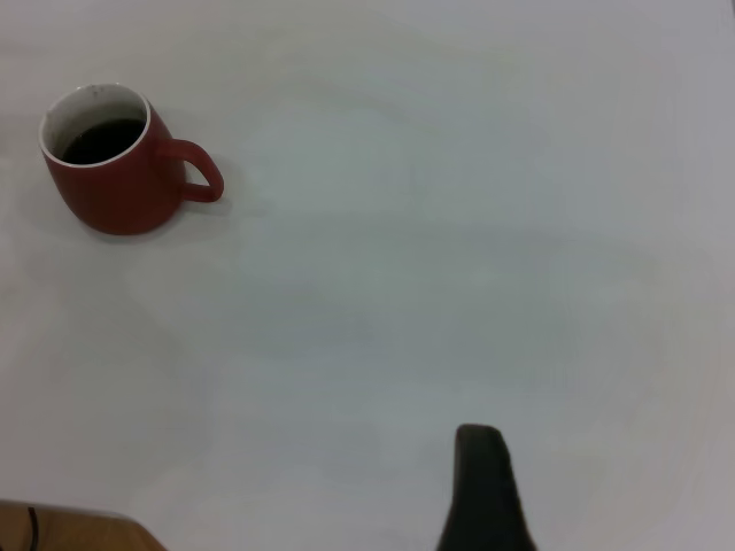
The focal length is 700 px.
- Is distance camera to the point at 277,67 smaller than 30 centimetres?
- no
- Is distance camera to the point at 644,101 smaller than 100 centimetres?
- yes
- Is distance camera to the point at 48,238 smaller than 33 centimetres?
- no
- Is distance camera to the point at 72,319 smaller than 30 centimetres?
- no
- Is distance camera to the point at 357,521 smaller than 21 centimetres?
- no
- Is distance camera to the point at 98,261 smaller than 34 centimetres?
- no
